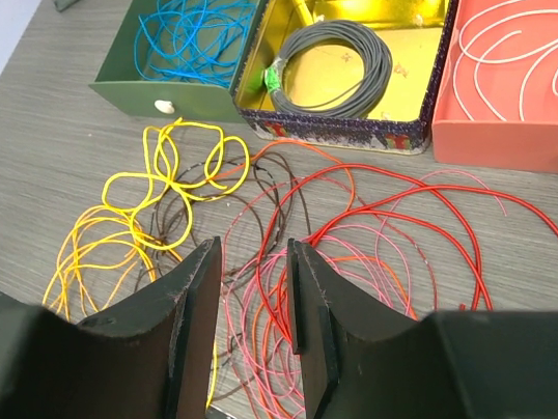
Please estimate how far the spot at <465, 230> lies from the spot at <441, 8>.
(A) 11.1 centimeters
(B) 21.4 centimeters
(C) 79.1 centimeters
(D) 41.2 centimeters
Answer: B
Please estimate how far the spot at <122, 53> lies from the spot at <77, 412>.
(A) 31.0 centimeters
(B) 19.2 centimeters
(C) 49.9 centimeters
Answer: C
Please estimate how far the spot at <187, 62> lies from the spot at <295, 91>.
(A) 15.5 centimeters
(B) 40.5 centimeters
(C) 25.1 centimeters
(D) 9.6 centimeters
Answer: A
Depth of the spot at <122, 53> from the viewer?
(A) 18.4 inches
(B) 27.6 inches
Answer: A
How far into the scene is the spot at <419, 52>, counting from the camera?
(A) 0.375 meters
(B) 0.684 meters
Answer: A
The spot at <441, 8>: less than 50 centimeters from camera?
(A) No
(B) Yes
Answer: B
